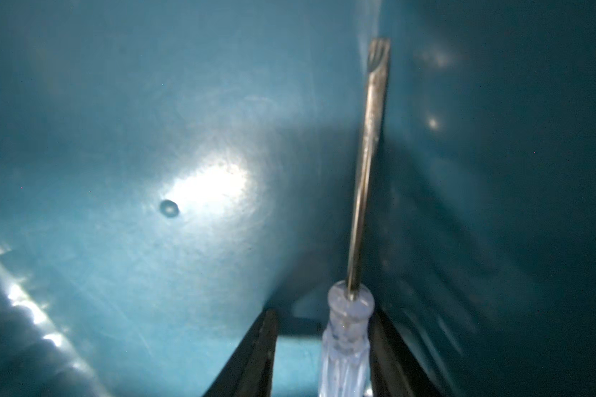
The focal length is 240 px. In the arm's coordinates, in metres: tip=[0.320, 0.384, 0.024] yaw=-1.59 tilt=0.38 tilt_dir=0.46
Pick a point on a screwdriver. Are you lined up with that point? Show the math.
Screwdriver: at (343, 360)
Spot straight below the gripper: (325, 322)
Offset right in the picture ≈ 0.008 m
Offset up in the picture ≈ -0.008 m
Picture right, in the arm's axes = (cos(yaw), sin(yaw)) = (cos(-1.59), sin(-1.59)) = (-0.019, -1.000)
Picture up, in the arm's axes = (-sin(yaw), cos(yaw)) = (1.000, -0.019)
Move = offset right × picture right + offset up × picture up = 0.008 × (-0.019, -1.000) + (-0.008) × (1.000, -0.019) = (-0.008, -0.008) m
New position = tip + move = (0.320, 0.384) + (-0.008, -0.008) = (0.312, 0.376) m
Length of the move = √((-0.008)² + (-0.008)²) = 0.011 m
Lined up (within 0.02 m)? 0.011 < 0.02, so yes
